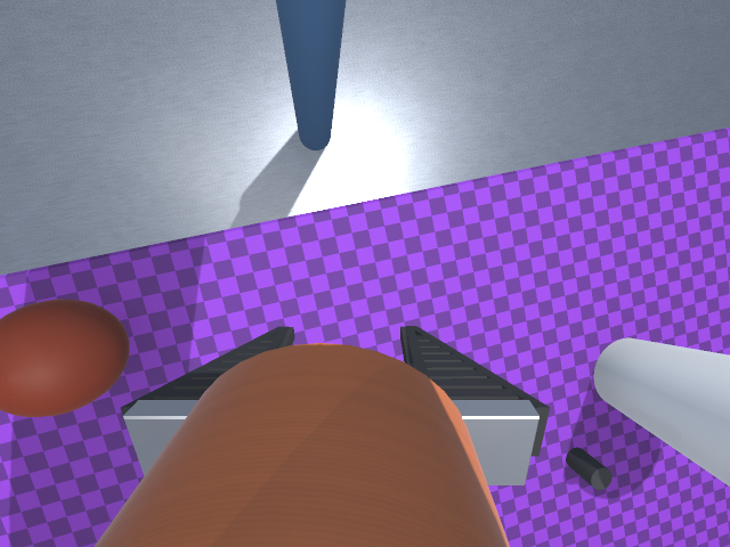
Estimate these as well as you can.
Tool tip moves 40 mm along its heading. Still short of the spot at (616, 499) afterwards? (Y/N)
Y
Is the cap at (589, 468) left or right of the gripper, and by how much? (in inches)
6.5 right
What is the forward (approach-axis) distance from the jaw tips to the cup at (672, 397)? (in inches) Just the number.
1.6
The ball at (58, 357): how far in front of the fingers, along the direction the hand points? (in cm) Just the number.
0.7
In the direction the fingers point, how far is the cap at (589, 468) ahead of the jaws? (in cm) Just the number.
5.6
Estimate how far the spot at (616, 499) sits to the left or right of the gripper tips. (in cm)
20.6 right
